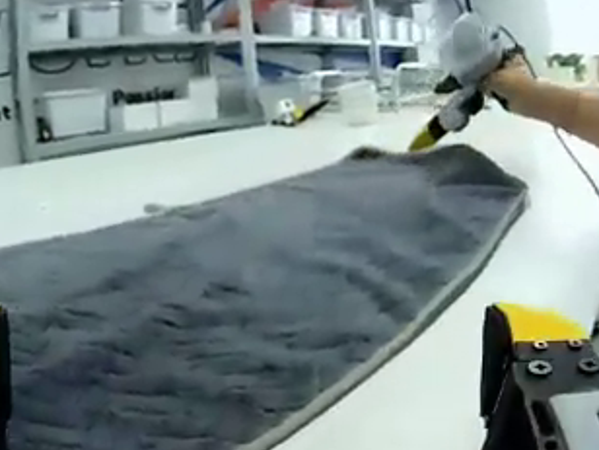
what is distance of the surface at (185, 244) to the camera The camera is 14.2 in from the surface at (185, 244).
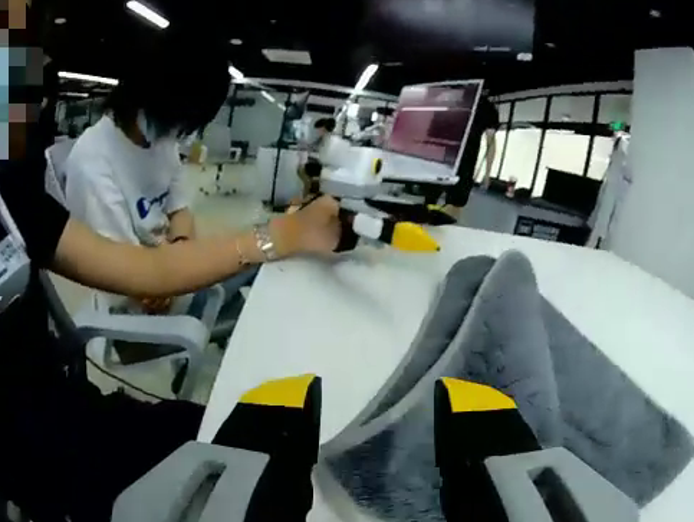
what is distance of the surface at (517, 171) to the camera The camera is 169.9 in from the surface at (517, 171).
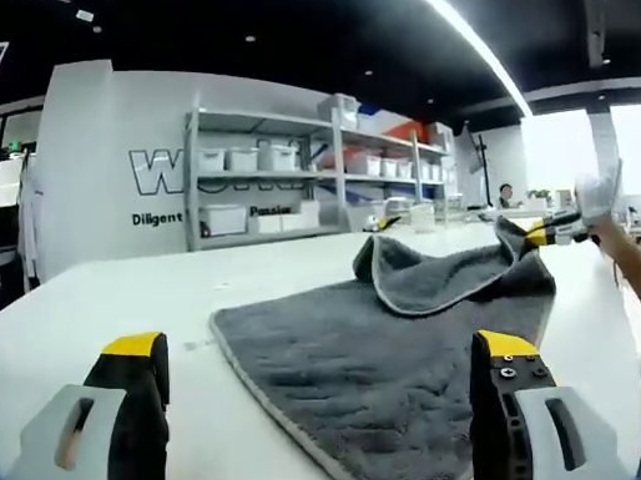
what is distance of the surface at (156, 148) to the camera The camera is 86.3 in from the surface at (156, 148).
